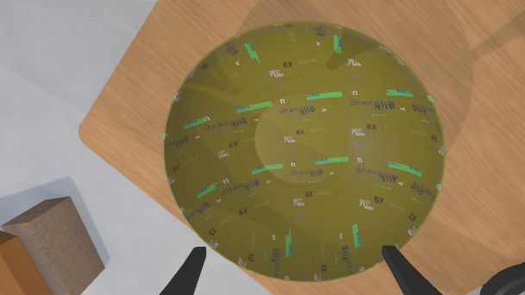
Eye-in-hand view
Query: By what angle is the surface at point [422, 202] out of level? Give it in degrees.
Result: 81
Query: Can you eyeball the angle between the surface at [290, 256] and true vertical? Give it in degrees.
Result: 23
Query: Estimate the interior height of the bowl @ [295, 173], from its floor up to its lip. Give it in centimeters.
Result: 7.5
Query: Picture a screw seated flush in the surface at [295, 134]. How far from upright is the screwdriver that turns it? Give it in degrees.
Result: 0
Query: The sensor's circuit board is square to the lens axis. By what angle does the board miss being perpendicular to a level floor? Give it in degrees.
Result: 68
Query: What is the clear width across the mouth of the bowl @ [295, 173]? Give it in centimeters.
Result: 20.3
